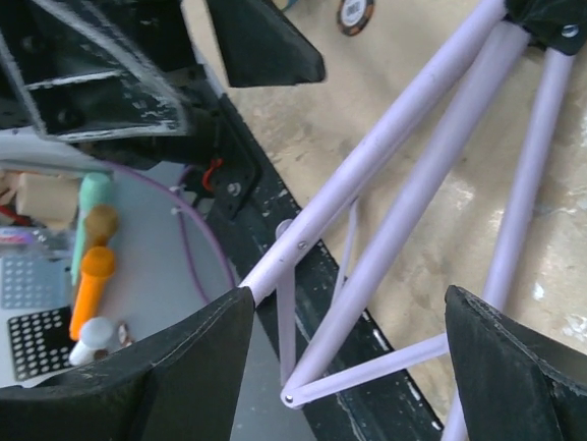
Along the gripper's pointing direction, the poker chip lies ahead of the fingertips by 11.4 in.
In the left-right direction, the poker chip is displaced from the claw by 0.2 in right.
